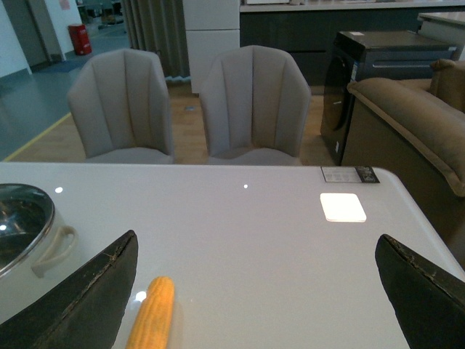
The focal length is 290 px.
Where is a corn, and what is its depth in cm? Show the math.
Pixel: (153, 315)
Edges: (139, 310), (171, 319)
Size in pixels = √((171 - 139)² + (319 - 310)²) = 33 px
Physical size ≈ 4.5 cm
Depth = focal length · physical size / size in pixels = 290 · 4.5 / 33 = 39.5 cm
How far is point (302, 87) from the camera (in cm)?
112.4
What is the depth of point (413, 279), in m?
0.081
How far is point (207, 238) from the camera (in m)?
0.576
